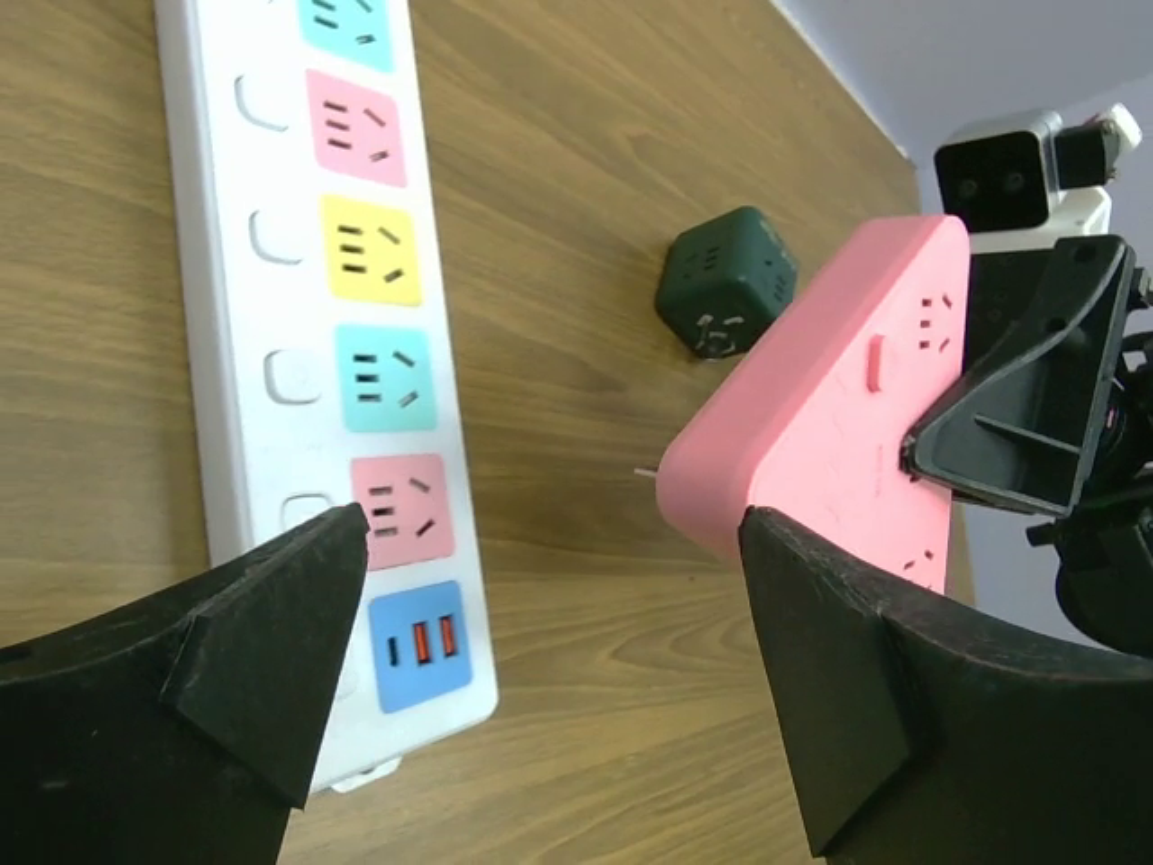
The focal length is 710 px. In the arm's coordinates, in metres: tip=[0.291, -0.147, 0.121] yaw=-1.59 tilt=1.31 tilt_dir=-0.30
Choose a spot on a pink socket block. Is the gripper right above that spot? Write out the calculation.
Pink socket block: pixel (354, 118)
Where the gripper would land: (309, 567)
Error right in the picture ≈ -0.019 m (measured in the arm's xy plane; from this camera angle, the point appears right of the landing spot)
Error up in the picture ≈ 0.142 m
Picture right, in the arm's axes = (cos(yaw), sin(yaw)) = (cos(-1.59), sin(-1.59)) = (-0.019, -1.000)
Picture up, in the arm's axes = (-sin(yaw), cos(yaw)) = (1.000, -0.019)
Move = error right × picture right + error up × picture up = -0.019 × (-0.019, -1.000) + 0.142 × (1.000, -0.019) = (0.142, 0.016) m
Goal = tip + move = (0.291, -0.147) + (0.142, 0.016) = (0.433, -0.131) m
Length of the move = √(0.142² + 0.016²) = 0.143 m
Lined up (within 0.02 m)? 0.143 ≥ 0.02, so no
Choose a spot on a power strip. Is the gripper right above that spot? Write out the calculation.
Power strip: pixel (310, 262)
Where the gripper would land: (309, 567)
Error right in the picture ≈ -0.026 m
Error up in the picture ≈ 0.087 m
Picture right, in the arm's axes = (cos(yaw), sin(yaw)) = (cos(-1.59), sin(-1.59)) = (-0.019, -1.000)
Picture up, in the arm's axes = (-sin(yaw), cos(yaw)) = (1.000, -0.019)
Move = error right × picture right + error up × picture up = -0.026 × (-0.019, -1.000) + 0.087 × (1.000, -0.019) = (0.087, 0.024) m
Goal = tip + move = (0.291, -0.147) + (0.087, 0.024) = (0.378, -0.123) m
Length of the move = √(0.087² + 0.024²) = 0.090 m
Lined up (within 0.02 m)? 0.090 ≥ 0.02, so no
